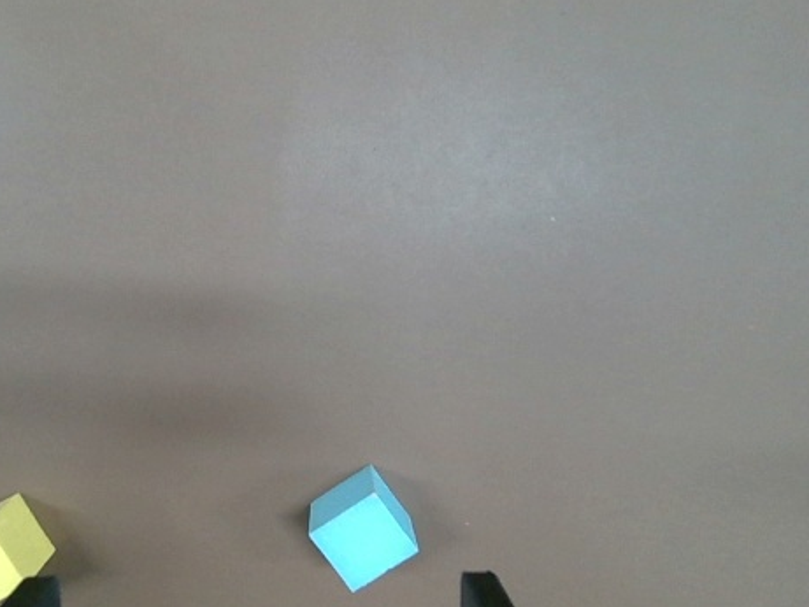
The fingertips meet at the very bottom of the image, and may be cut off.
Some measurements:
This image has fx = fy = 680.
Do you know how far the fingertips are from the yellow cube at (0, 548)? roughly 0.433m
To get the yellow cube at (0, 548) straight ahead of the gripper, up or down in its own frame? down
